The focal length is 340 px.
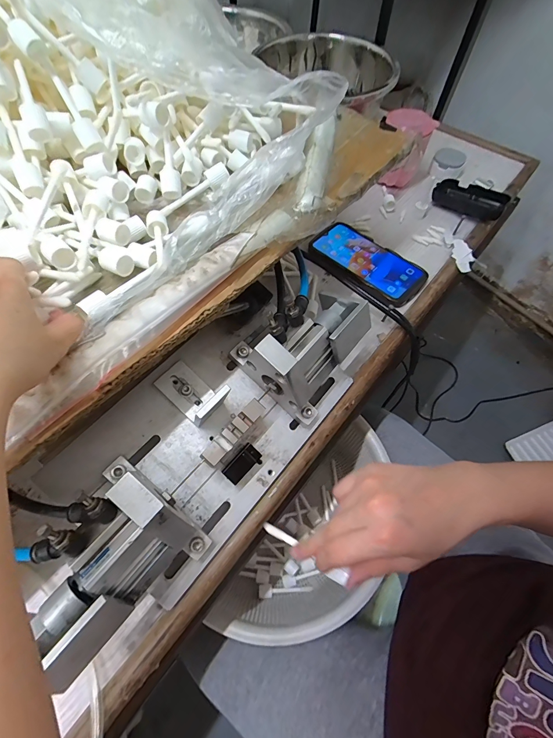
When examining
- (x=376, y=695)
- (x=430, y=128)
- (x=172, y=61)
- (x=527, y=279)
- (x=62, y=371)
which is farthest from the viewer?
(x=527, y=279)

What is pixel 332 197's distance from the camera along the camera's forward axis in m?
0.334

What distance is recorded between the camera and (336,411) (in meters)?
0.373

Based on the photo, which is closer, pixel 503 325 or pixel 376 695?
pixel 376 695

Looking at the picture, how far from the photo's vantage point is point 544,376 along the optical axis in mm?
1251

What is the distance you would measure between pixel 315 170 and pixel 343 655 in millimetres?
542

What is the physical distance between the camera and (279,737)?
0.370 meters

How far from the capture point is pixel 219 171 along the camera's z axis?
0.319 meters

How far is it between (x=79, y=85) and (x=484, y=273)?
1475 mm

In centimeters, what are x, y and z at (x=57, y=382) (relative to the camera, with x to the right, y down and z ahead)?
(-14.5, 0.9, 22.1)

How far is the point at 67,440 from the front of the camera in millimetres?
309

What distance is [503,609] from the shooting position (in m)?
0.313

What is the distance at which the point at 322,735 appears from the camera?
0.349 m

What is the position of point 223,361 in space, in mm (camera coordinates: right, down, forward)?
(-55, -8, 351)

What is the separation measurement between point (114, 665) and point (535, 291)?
1.528 meters

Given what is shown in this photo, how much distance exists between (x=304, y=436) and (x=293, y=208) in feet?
0.730

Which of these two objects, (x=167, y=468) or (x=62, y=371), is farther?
(x=167, y=468)

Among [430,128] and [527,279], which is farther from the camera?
[527,279]

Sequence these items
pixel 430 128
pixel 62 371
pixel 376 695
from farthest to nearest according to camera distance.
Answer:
pixel 430 128
pixel 376 695
pixel 62 371

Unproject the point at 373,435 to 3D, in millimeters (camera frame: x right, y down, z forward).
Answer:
(158, 108, 545)

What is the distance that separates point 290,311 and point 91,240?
18.1 cm

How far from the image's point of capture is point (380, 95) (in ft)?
1.936

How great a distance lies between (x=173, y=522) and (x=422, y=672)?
11.81 inches
